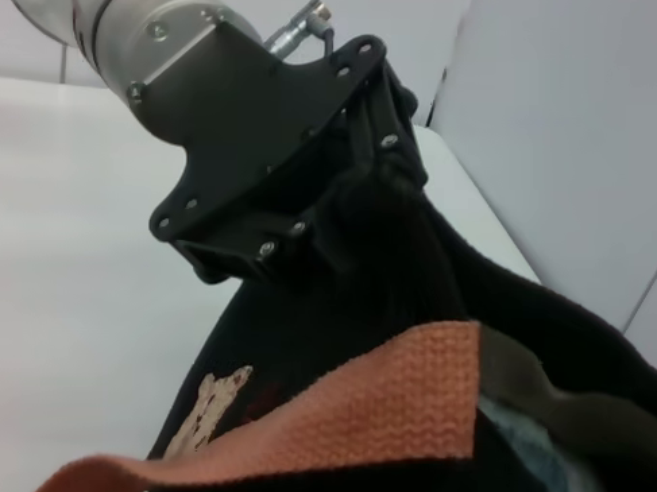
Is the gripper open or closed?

The gripper looks closed, pinching something dark.

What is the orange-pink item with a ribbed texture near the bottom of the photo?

It is a piece of knitted fabric.

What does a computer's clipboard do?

It temporarily holds copied or cut data so that it can be pasted elsewhere.

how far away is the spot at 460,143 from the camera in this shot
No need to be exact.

90 centimeters

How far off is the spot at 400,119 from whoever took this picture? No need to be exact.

22 centimeters

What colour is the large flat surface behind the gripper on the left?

White

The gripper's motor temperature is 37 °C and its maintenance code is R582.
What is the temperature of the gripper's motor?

The gripper's motor temperature is 37 °C.

